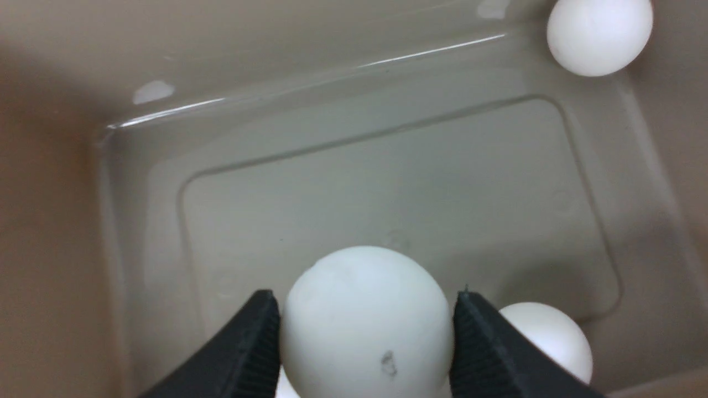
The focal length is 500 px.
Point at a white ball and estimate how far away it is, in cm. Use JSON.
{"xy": [367, 338], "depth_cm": 9.3}
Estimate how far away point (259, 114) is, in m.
0.219
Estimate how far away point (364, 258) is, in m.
0.103
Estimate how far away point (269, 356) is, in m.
0.104
